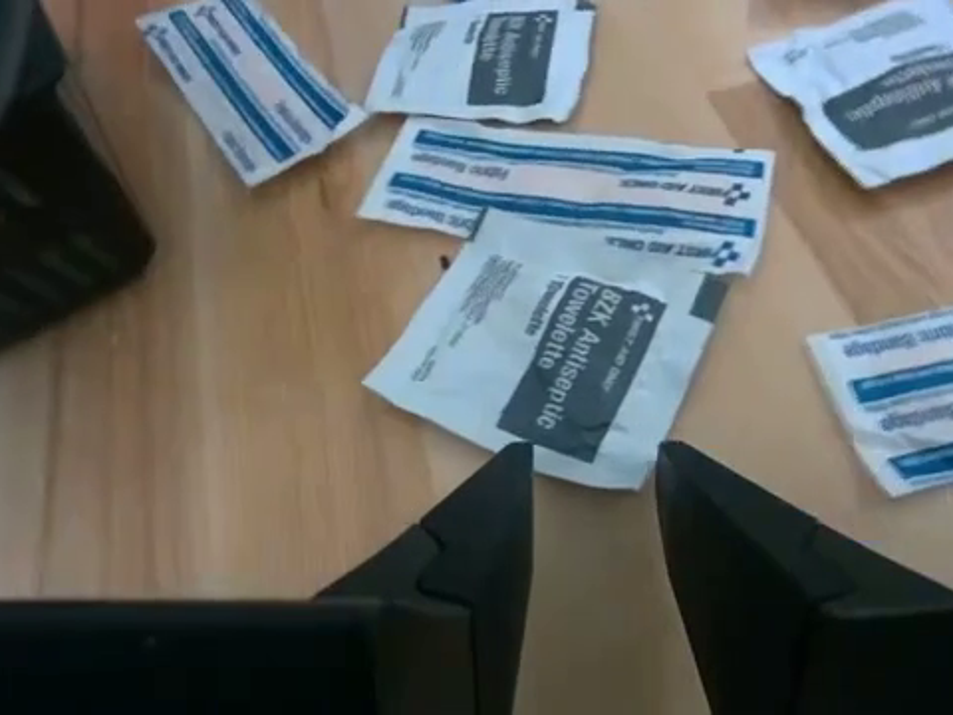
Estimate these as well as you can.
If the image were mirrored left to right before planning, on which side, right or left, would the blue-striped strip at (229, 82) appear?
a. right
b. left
a
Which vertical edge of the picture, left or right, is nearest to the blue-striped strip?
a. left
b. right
a
